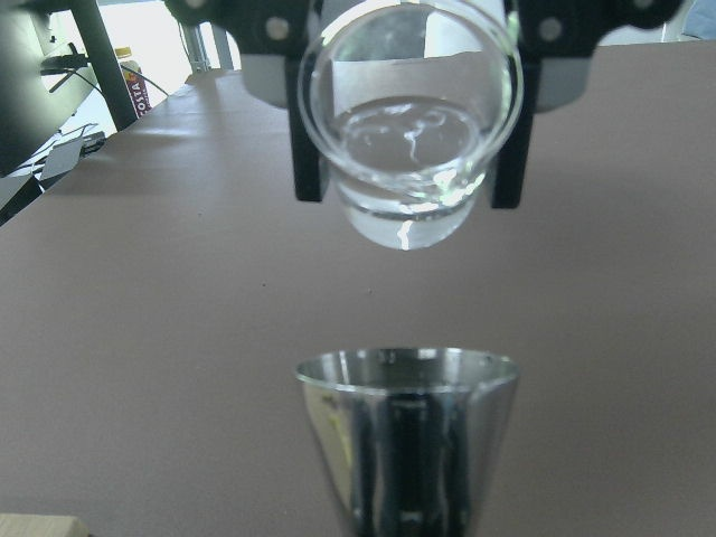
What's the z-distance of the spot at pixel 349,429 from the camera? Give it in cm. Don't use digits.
Nine centimetres.
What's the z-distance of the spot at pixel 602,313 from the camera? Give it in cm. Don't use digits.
Thirty-nine centimetres.
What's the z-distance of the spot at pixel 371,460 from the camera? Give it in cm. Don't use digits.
Nine centimetres.
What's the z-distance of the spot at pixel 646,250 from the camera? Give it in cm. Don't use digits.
Forty-five centimetres.
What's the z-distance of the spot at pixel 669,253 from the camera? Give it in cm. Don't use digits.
Forty-four centimetres.
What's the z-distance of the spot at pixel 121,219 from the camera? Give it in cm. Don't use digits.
Fifty-nine centimetres.
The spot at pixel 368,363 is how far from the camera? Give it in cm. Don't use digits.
Thirteen centimetres.
